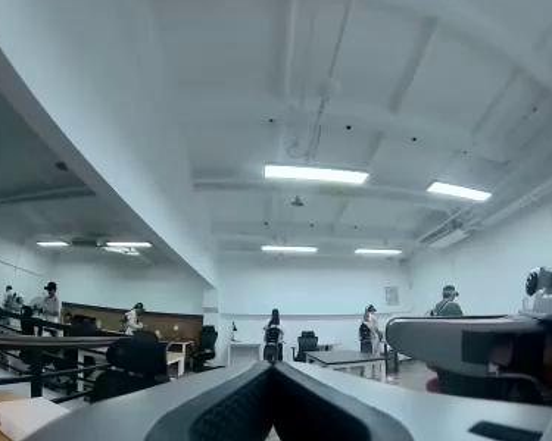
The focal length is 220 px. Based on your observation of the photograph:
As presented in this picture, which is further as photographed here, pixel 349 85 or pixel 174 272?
pixel 174 272

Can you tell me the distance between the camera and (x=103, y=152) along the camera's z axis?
4.500ft

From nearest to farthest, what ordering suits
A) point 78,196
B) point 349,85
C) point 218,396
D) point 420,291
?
point 218,396
point 349,85
point 78,196
point 420,291

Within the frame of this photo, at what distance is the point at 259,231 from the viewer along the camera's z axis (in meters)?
4.950

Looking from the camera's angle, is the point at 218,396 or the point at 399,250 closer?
the point at 218,396

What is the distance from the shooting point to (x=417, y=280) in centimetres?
518.4

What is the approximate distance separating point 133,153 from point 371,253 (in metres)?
5.457

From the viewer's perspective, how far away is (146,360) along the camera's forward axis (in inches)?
31.49

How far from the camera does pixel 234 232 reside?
482.5cm

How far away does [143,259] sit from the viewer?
4.611 m

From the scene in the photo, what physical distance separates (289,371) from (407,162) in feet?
13.074

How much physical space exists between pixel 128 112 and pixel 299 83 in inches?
68.28

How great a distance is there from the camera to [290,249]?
16.306ft

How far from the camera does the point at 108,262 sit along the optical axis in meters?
4.454

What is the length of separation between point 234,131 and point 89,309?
16.161 feet

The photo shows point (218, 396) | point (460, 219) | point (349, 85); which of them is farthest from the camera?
point (460, 219)

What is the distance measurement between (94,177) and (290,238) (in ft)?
13.384

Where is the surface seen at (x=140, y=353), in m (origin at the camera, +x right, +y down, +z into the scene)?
(-0.633, 0.602, 0.816)

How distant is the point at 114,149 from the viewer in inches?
58.90

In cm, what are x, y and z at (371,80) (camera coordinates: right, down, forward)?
(106.5, -160.8, 225.9)

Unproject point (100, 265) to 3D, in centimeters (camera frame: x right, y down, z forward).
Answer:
(-414.8, 94.7, 436.4)

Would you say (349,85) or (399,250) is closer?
(349,85)

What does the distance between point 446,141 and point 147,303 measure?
6.456m
